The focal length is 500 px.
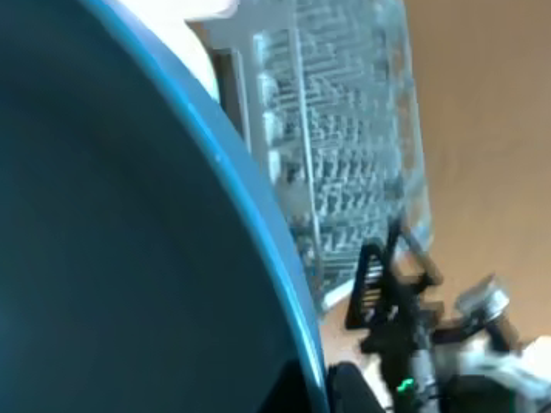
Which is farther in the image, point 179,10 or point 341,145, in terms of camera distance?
point 341,145

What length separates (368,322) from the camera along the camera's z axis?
42.8 cm

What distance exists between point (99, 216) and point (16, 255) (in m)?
0.031

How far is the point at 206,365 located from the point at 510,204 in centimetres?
92.8

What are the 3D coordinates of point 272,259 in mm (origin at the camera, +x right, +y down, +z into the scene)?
(0, 8, 73)

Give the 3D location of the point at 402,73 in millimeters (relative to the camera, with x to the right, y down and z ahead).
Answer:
(246, -258, 954)

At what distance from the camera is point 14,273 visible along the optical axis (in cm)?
14.1

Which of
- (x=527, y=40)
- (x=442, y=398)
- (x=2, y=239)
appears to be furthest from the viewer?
(x=527, y=40)

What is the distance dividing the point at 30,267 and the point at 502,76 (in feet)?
3.152

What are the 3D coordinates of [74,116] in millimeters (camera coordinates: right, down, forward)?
(-45, -21, 118)

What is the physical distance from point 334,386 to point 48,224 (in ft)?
0.291

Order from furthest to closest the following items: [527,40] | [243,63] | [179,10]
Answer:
[527,40], [243,63], [179,10]

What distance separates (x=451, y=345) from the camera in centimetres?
43.3

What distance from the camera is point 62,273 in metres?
0.136

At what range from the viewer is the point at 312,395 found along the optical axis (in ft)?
0.245

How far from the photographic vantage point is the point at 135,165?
0.116 m

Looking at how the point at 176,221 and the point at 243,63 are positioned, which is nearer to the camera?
the point at 176,221

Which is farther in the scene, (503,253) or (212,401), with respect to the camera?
(503,253)

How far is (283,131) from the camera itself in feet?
1.713

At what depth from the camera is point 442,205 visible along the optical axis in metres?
0.979

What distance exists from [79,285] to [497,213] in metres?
0.934

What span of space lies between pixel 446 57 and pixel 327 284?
635 mm

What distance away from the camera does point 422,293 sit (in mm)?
505
